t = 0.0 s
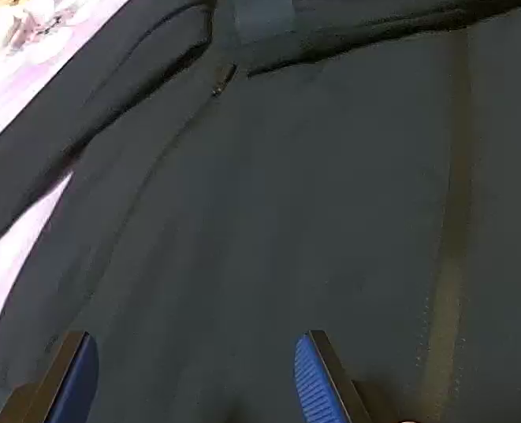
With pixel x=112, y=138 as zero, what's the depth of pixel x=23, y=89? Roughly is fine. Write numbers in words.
Eighteen centimetres.

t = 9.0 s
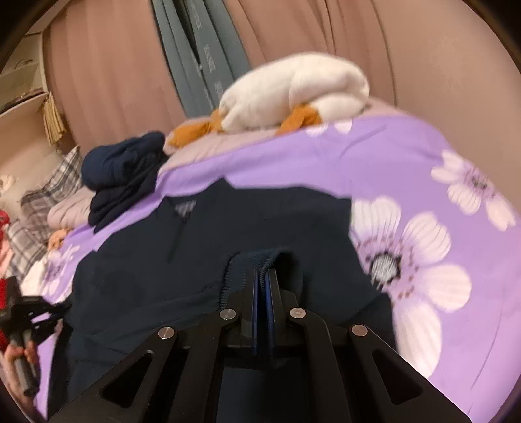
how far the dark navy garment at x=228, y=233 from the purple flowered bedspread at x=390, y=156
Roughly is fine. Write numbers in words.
Thirty-six centimetres.

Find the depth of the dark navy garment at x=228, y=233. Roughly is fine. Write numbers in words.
Twenty-eight centimetres.

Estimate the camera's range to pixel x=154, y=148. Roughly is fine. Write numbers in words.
Fifty-three centimetres.

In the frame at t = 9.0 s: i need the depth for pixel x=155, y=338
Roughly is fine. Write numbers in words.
Six centimetres.

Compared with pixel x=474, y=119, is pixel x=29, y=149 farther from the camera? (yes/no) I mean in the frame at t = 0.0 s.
Yes.

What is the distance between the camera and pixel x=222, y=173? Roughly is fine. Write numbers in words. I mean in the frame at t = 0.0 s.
Twenty-five centimetres.

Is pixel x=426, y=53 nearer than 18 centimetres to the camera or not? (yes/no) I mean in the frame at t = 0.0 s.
No.

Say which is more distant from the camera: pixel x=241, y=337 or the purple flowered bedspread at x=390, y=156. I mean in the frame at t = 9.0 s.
The purple flowered bedspread at x=390, y=156.

